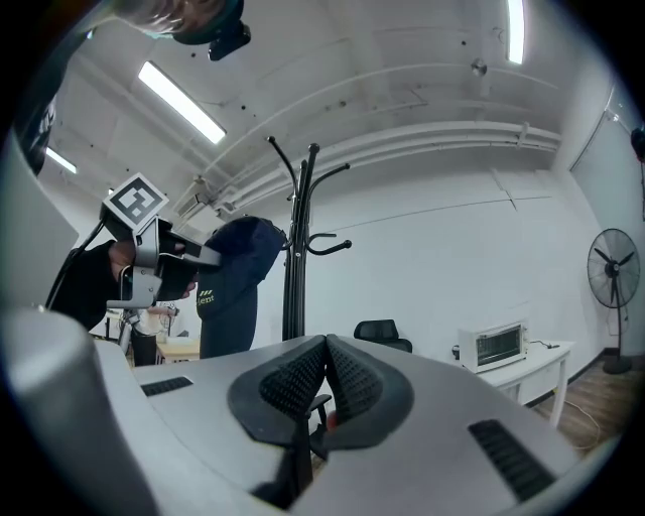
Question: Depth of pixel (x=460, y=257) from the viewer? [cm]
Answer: Roughly 115.3 cm.

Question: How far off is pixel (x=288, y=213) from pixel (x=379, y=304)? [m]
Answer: Roughly 1.838 m.

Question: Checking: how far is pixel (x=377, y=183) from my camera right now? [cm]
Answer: Roughly 180.4 cm.

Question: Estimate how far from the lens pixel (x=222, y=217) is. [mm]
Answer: Roughly 2760 mm.

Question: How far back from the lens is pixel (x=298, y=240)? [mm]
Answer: Roughly 392 mm.

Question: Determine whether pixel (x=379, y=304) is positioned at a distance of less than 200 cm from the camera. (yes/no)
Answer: Yes.

